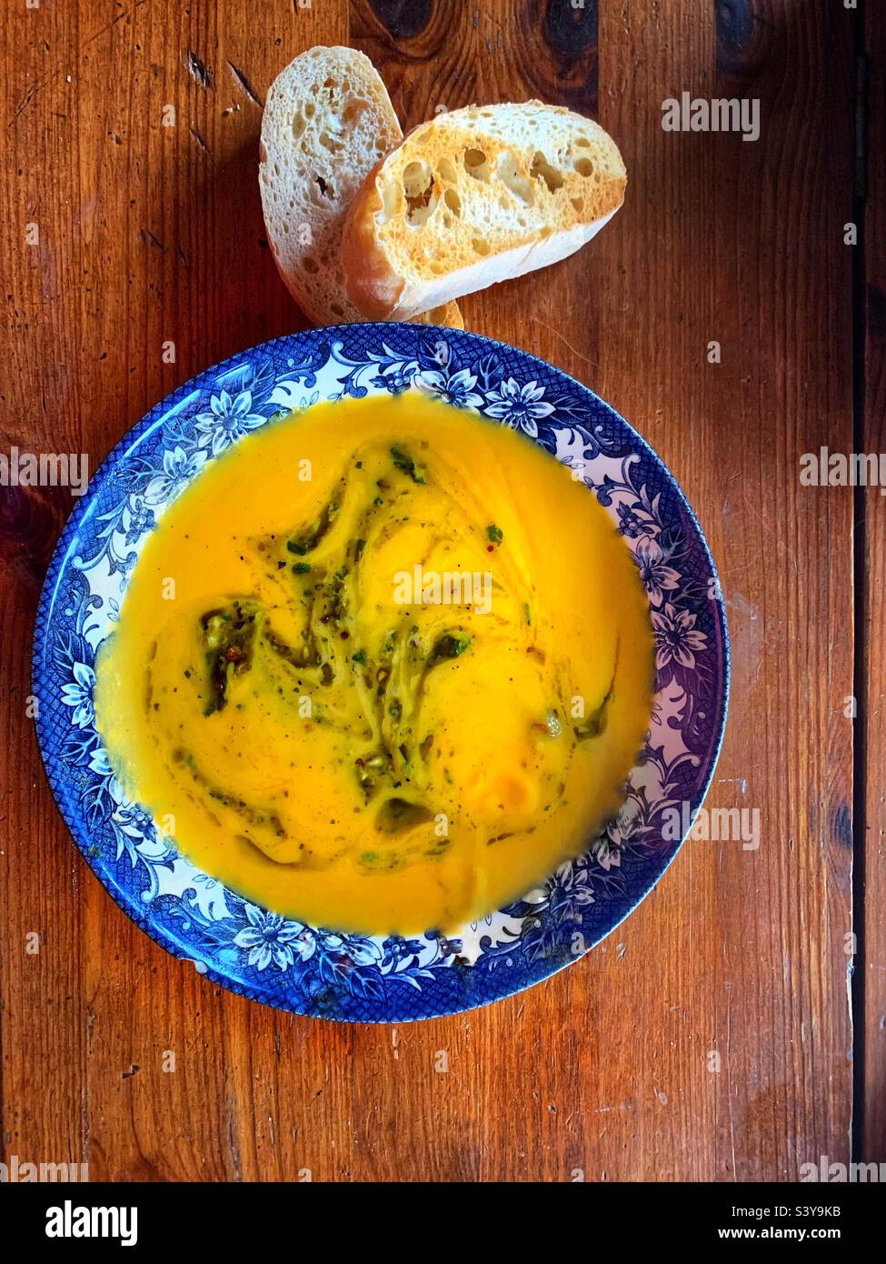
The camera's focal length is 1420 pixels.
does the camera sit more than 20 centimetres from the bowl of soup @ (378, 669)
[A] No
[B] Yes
B
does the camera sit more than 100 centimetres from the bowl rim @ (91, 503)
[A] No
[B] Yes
A
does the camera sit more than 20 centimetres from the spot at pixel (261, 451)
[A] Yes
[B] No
A
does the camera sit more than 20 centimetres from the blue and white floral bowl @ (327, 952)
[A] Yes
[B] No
A
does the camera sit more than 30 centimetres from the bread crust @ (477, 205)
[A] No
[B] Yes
B
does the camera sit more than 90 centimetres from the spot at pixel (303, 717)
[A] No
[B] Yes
A
